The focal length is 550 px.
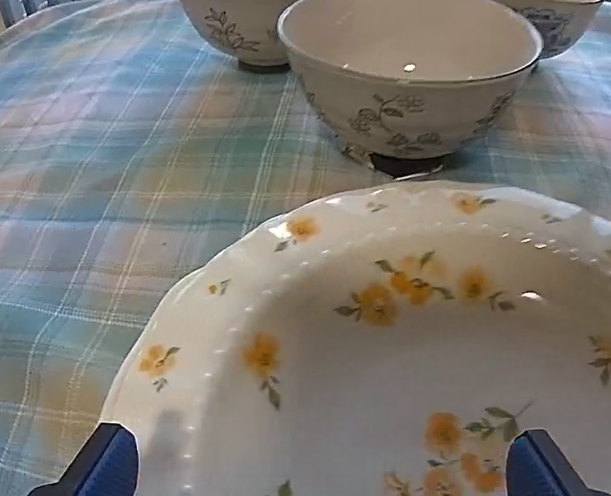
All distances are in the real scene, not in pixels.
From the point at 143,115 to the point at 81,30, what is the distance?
0.659 ft

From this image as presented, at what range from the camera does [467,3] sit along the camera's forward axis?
267 mm

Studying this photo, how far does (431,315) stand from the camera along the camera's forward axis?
0.602 feet

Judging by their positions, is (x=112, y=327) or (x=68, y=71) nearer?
(x=112, y=327)

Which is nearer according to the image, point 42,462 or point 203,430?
point 203,430

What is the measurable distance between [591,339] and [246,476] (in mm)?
122

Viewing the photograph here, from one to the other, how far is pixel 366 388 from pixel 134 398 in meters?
0.073

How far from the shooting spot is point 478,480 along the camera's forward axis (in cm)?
14.7

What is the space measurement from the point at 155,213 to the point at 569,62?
0.321 meters

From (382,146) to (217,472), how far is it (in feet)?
0.525

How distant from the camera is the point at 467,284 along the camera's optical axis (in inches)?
7.23

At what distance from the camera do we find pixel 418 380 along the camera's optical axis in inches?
6.81

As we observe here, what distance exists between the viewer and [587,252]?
0.563 ft

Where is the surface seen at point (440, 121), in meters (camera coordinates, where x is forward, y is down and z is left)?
(0.216, -0.052, -0.055)

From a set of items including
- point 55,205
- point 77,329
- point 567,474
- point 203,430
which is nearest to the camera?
point 567,474

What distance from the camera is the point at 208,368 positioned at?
148mm

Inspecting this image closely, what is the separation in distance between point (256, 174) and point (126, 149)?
3.33 inches

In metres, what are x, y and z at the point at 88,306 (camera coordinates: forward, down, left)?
(0.217, 0.024, 0.092)

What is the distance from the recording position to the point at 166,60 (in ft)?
1.238

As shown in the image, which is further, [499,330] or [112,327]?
[112,327]

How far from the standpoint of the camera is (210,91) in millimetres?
339

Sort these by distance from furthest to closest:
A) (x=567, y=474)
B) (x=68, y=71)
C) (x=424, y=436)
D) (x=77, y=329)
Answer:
(x=68, y=71) → (x=77, y=329) → (x=424, y=436) → (x=567, y=474)

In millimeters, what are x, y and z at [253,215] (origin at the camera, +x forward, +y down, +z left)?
(251, -15, 24)
